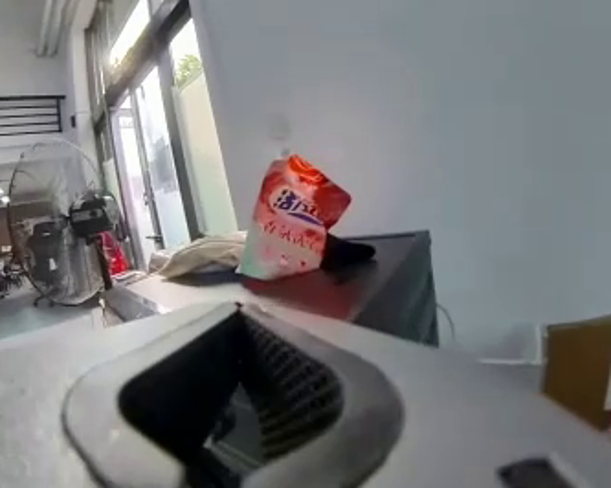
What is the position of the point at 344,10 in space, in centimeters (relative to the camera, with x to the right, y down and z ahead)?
(16.0, -73.6, 70.4)

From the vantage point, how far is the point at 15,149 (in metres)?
3.001

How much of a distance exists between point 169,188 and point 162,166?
0.231 meters

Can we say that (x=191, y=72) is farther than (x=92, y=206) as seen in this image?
Yes

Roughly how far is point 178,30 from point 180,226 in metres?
1.704

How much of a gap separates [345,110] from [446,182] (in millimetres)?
384

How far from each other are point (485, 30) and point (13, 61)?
639.1 centimetres

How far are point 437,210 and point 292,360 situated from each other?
822 mm

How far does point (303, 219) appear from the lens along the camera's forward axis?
1.775ft

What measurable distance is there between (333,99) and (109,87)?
3.211 m

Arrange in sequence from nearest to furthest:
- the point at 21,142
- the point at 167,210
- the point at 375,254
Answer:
the point at 375,254 → the point at 167,210 → the point at 21,142

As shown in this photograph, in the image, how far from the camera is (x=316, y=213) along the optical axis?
59.0 cm

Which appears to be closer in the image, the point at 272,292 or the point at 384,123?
the point at 272,292

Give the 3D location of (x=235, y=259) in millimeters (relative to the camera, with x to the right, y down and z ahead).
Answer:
(-145, 36, 583)

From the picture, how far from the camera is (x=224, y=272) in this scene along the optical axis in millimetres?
606

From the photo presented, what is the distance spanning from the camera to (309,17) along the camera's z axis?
0.775 meters

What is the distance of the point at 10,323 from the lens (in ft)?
7.705

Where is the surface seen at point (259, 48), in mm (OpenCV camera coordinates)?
(-163, -786, 933)

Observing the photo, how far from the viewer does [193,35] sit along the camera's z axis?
155.6 centimetres

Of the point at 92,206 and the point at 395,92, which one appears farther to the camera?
the point at 92,206

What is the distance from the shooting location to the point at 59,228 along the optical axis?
871 mm

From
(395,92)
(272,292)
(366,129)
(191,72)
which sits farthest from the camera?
(191,72)

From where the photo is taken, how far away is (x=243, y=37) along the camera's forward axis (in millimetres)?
956
